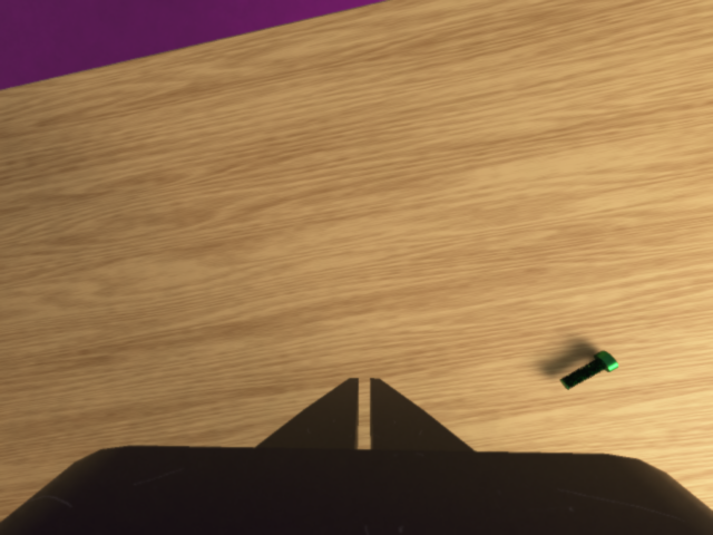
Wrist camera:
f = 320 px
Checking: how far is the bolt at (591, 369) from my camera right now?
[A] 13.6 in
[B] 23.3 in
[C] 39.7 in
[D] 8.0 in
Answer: [D]
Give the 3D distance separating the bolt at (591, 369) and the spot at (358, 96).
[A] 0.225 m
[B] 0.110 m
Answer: [A]
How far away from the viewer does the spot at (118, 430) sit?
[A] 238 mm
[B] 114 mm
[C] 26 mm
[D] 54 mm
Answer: [A]
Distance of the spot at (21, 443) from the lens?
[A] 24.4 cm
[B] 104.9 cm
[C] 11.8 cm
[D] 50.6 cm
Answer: [A]
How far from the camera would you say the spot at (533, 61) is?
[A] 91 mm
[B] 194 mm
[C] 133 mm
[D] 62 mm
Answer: [B]
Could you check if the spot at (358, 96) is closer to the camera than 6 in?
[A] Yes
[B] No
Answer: [B]
